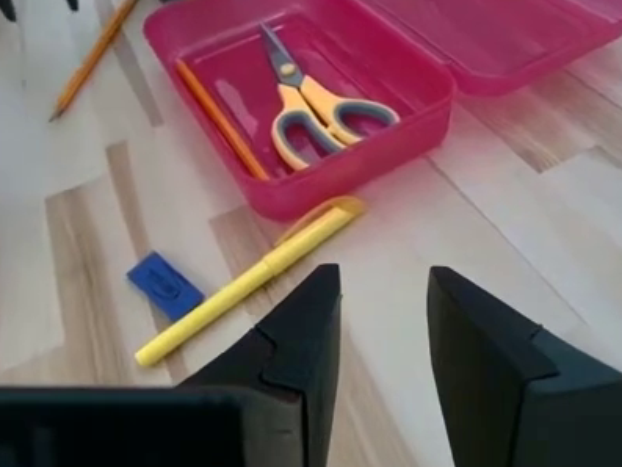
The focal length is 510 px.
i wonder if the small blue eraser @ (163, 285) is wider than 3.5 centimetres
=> nope
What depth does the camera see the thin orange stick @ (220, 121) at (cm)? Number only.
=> 33.7
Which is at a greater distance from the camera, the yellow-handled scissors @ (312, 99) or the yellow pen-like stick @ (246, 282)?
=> yellow-handled scissors
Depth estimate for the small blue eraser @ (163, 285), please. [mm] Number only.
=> 260
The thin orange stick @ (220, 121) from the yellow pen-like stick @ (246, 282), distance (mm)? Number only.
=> 128
